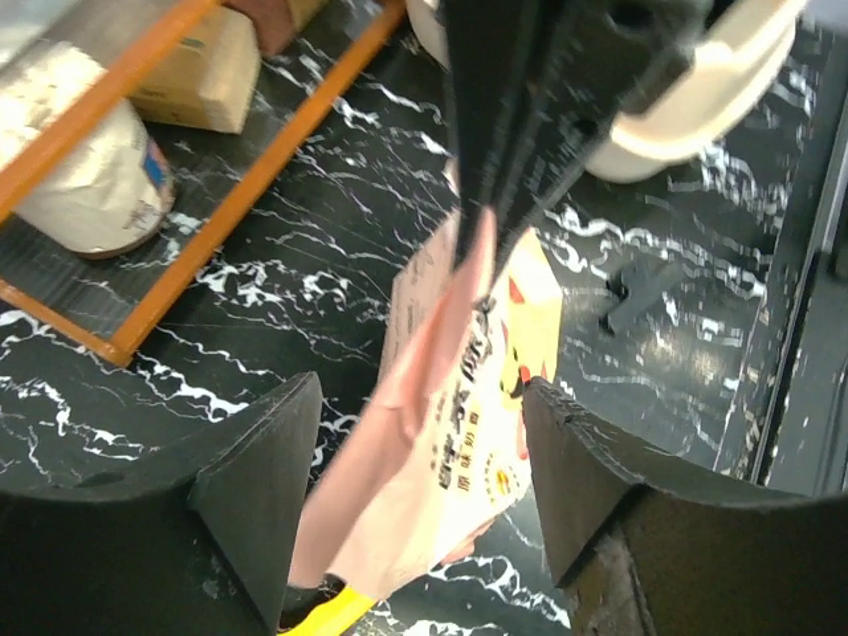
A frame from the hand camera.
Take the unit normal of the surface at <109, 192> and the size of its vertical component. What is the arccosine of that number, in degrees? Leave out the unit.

85

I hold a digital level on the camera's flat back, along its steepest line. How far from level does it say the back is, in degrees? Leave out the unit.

20

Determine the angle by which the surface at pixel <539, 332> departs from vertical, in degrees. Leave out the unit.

42

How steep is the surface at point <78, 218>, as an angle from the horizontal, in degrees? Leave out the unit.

88

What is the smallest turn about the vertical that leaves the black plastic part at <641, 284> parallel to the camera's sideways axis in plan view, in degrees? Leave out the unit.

40

